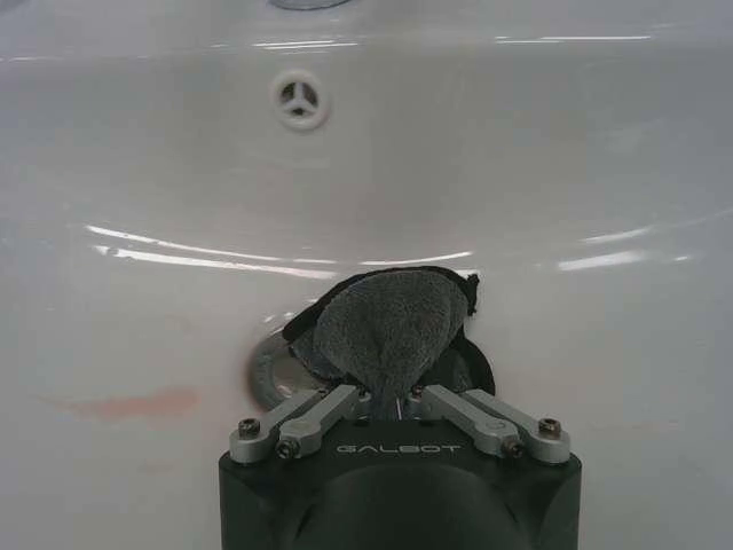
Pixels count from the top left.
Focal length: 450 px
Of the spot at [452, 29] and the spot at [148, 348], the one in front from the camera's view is the spot at [452, 29].
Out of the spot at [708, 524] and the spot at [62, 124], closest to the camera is the spot at [708, 524].
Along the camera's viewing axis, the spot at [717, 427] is 207 mm out.
